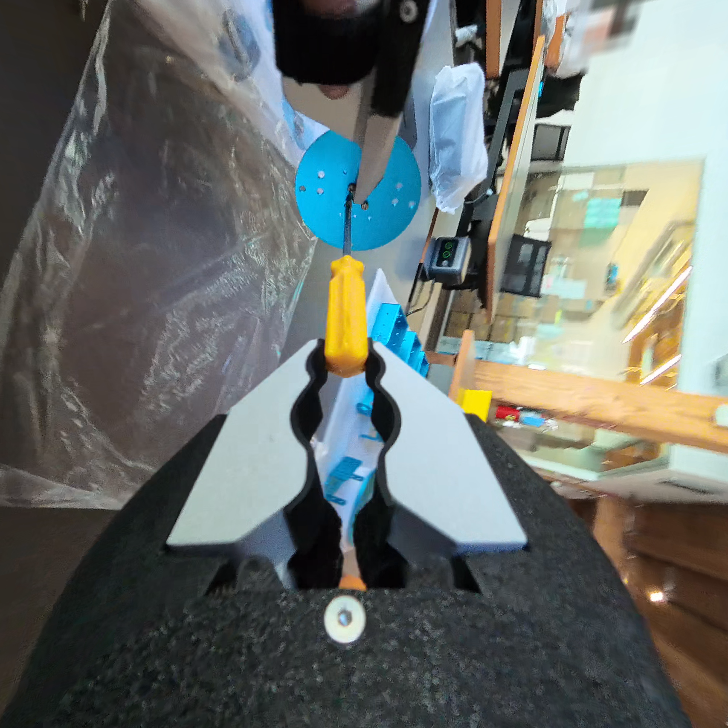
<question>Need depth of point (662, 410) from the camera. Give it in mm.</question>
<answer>2198</answer>
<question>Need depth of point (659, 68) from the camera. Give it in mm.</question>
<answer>4715</answer>
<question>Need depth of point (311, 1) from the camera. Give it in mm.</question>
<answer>134</answer>
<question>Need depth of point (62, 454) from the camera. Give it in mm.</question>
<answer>148</answer>
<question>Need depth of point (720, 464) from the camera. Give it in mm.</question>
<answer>3169</answer>
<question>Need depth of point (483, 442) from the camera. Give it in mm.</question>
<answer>86</answer>
